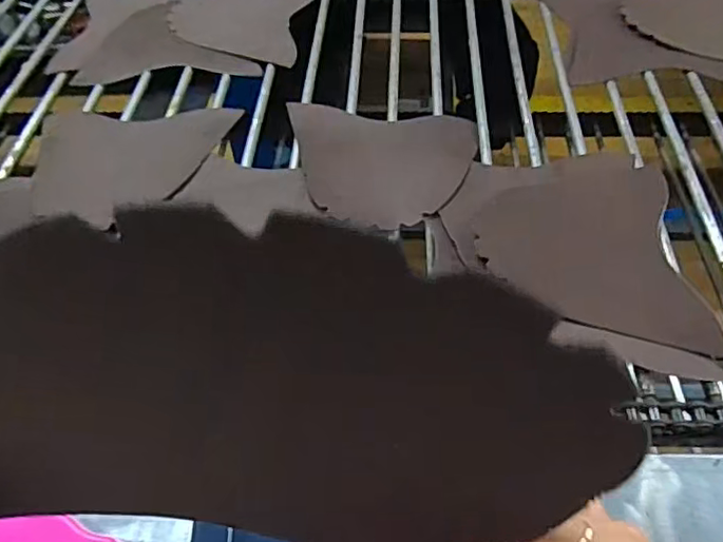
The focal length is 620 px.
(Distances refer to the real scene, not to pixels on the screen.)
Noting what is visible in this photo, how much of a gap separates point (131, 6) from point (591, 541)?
1.00 meters

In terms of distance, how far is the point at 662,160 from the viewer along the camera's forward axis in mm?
714

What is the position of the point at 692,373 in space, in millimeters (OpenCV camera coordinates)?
(290, 90, 528)

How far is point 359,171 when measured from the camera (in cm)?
69.1

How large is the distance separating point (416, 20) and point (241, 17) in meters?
0.26

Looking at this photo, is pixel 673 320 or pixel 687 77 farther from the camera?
pixel 687 77

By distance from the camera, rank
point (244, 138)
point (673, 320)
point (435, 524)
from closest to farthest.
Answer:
point (435, 524)
point (673, 320)
point (244, 138)

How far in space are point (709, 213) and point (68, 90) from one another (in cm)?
81.4

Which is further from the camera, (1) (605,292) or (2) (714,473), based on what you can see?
(1) (605,292)

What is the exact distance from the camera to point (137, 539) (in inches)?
17.84

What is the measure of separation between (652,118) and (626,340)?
35.3 centimetres

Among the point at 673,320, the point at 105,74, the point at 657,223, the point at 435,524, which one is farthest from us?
the point at 105,74

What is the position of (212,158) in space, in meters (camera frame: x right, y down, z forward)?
(-0.175, -0.133, 0.743)

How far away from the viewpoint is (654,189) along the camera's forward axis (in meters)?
0.68

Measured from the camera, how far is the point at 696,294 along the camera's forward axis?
0.58 metres

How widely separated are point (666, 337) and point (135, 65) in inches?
29.73

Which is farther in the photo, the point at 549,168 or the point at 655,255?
the point at 549,168

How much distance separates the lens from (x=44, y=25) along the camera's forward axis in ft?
3.13

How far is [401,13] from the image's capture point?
3.147 ft

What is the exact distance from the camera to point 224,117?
797 millimetres

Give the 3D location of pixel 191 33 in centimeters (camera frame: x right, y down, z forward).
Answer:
(-24.4, -34.3, 91.1)

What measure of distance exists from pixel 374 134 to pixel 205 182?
19.8cm

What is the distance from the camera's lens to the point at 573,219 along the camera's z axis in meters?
0.65
